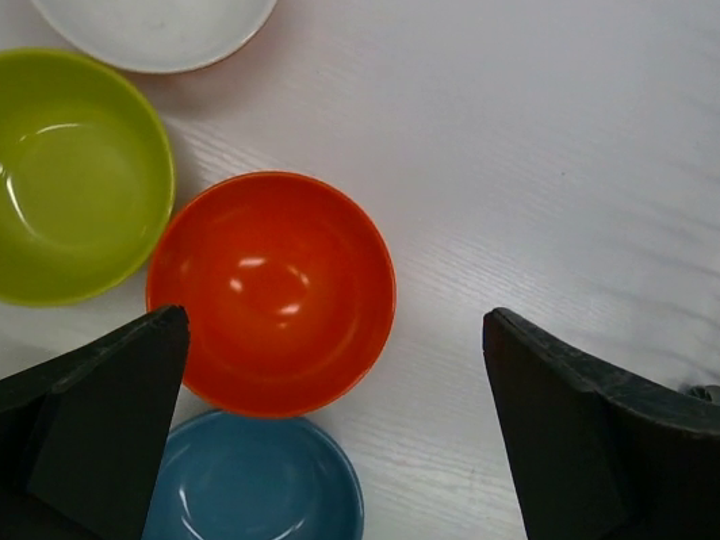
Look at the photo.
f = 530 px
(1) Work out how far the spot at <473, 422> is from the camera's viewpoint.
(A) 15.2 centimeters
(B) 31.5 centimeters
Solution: (B)
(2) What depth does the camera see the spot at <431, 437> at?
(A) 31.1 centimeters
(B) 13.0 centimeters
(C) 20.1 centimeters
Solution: (A)
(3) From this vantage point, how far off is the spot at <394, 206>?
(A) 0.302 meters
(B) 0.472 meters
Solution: (A)
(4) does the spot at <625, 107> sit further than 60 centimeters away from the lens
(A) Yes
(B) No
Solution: (B)
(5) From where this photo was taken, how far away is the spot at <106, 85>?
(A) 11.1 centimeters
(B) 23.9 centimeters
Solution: (B)
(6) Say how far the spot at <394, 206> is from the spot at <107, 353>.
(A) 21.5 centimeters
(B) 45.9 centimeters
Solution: (A)
